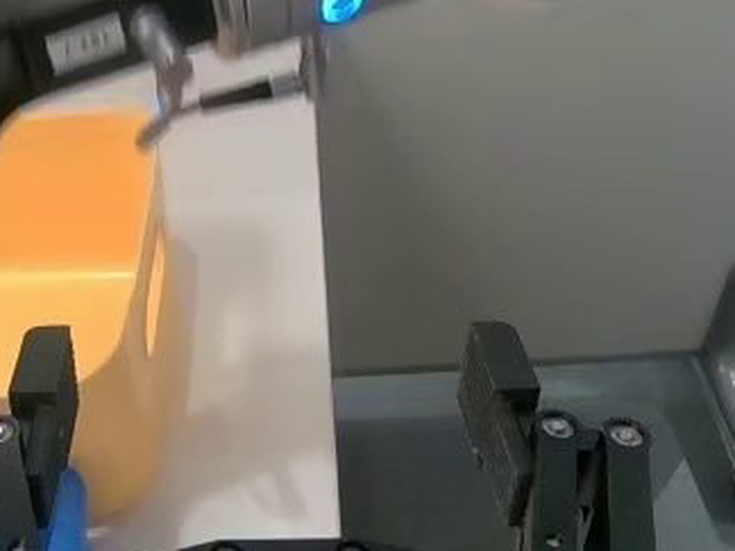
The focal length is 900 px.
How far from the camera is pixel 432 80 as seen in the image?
0.921 m

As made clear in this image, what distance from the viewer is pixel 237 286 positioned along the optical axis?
0.560 metres

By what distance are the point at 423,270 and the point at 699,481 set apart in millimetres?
480

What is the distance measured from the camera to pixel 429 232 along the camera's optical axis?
42.20 inches

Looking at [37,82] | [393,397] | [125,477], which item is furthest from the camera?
[393,397]

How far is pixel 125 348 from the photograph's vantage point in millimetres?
365

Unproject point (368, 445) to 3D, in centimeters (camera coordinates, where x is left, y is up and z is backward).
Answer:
(0.1, -23.7, -126.8)

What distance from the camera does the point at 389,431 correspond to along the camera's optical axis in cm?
128.4

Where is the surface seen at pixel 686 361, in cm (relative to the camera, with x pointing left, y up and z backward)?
(-46.6, -12.7, -140.4)

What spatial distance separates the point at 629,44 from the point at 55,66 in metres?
0.786

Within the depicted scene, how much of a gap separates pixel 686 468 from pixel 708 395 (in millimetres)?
142

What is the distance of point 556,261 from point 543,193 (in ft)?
0.380

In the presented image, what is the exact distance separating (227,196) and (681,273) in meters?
0.719

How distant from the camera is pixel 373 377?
1338 millimetres

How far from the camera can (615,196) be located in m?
1.060

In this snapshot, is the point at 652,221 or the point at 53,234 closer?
the point at 53,234

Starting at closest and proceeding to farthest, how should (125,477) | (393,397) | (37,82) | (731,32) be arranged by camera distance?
(37,82), (125,477), (731,32), (393,397)

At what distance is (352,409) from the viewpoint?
1.309 metres

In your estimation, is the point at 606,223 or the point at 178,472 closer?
the point at 178,472

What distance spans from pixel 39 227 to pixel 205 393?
0.143 meters

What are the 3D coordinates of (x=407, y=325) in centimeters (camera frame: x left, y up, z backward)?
(-4.9, -6.5, -118.8)

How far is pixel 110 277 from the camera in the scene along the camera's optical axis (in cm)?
54.3

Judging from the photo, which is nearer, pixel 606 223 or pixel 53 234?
pixel 53 234
